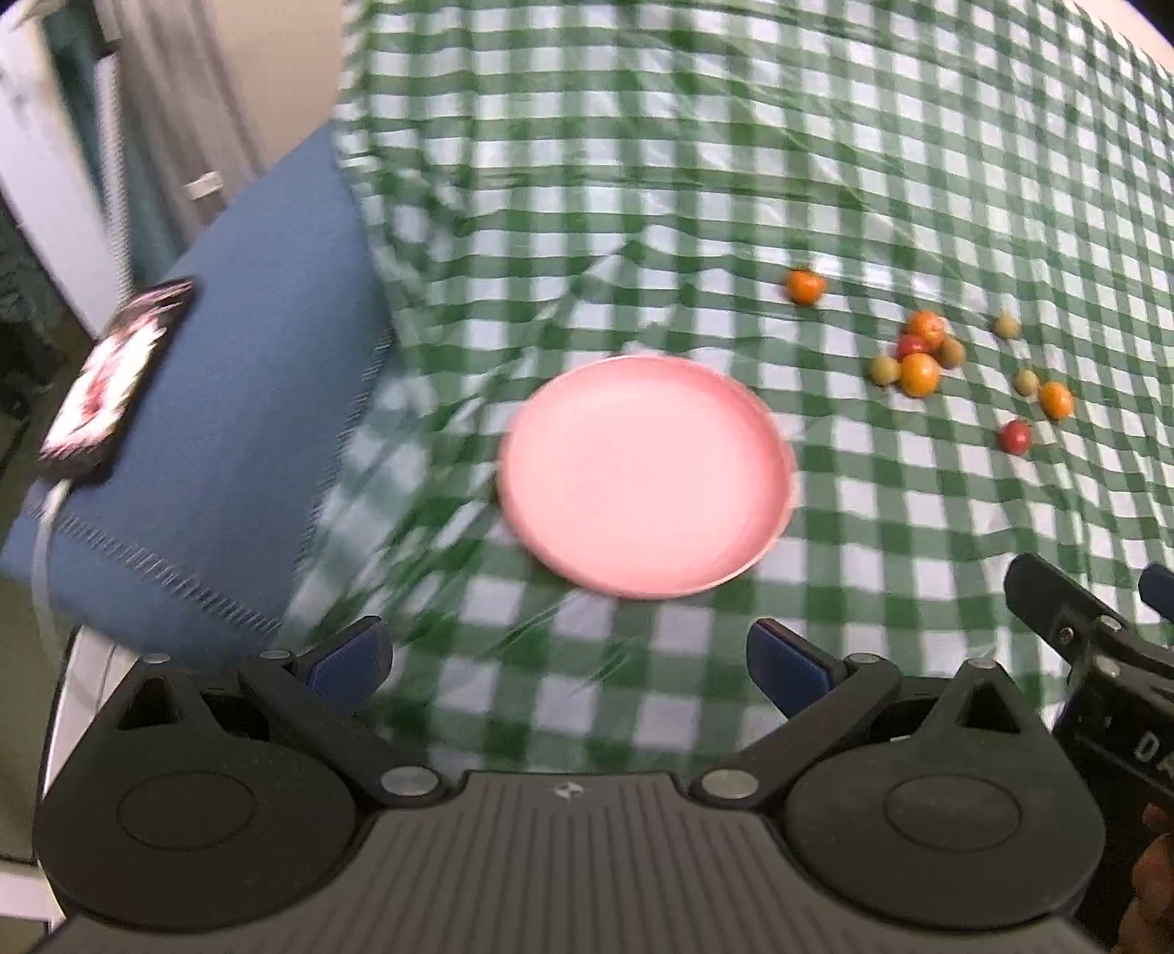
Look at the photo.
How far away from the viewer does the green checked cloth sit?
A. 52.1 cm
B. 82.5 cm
A
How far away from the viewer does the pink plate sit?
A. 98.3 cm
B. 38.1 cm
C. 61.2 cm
B
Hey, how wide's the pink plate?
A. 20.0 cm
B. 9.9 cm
A
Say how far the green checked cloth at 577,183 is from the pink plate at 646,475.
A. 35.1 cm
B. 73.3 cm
A
